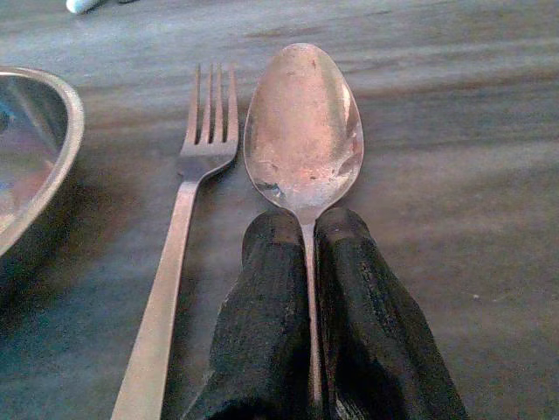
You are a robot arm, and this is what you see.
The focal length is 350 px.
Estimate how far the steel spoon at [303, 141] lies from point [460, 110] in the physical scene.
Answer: 63 millimetres
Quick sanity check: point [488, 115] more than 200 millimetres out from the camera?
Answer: Nope
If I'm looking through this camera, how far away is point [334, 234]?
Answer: 89 millimetres
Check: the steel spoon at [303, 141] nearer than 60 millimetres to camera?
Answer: Nope
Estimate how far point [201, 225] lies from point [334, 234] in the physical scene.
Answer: 46 millimetres
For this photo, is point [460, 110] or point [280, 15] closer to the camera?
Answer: Point [460, 110]
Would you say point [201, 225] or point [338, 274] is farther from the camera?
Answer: Point [201, 225]
